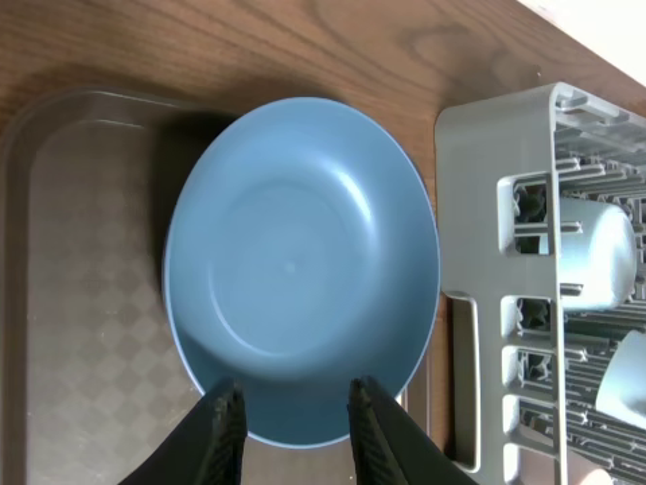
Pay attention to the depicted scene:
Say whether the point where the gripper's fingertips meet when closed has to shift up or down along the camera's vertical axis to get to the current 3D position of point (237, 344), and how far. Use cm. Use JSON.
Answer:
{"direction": "down", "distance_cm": 2.9}

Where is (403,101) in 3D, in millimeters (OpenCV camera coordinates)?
(68, -120, 379)

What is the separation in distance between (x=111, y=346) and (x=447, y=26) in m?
0.401

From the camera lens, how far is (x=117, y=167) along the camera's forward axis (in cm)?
22.8

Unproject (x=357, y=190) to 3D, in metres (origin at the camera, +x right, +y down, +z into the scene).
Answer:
(0.024, -0.037, 0.319)

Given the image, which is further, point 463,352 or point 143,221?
point 463,352

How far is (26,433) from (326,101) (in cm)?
23.2

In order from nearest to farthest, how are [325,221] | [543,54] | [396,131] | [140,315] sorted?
[140,315] → [325,221] → [396,131] → [543,54]

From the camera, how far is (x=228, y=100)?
27.3cm

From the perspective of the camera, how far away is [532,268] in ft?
1.123

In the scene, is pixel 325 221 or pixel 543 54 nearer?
pixel 325 221

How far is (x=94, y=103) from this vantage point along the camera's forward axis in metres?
0.217

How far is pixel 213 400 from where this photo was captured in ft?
0.257

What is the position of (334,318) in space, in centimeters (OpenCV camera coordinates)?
(0.8, 5.5, 31.8)

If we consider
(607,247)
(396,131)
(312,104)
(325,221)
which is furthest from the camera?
(607,247)

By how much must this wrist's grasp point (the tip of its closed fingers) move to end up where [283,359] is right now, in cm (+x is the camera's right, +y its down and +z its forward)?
(-2.0, 4.3, 19.4)

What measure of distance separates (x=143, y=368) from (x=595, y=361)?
38.6 centimetres

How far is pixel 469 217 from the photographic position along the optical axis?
0.380m

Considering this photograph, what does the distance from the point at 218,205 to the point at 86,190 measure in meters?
0.071

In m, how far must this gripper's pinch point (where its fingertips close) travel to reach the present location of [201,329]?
0.167

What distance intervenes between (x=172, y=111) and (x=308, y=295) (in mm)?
147

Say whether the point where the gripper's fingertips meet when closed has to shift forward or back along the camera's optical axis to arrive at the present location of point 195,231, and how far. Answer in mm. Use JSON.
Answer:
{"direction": "forward", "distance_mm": 147}

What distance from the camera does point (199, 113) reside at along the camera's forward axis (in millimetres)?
251

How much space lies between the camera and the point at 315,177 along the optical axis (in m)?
0.305

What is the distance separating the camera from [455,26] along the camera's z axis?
43.0cm

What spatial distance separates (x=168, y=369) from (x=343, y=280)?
0.138 metres

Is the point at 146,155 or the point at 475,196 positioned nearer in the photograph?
the point at 146,155
